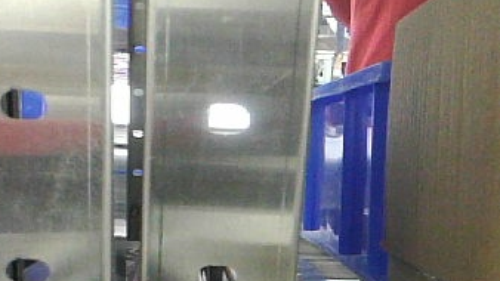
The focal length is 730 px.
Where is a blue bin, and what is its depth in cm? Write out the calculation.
Location: (340, 188)
Endpoints: (345, 261), (347, 75)
Size in the image = √((347 - 345)² + (261 - 75)²) = 186 px
Real size ≈ 16.3 cm
Depth = focal length × real size / size in the image = 730 × 16.3 / 186 = 64.0 cm
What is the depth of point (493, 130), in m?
0.333
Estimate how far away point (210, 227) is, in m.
0.220
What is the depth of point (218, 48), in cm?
20.5
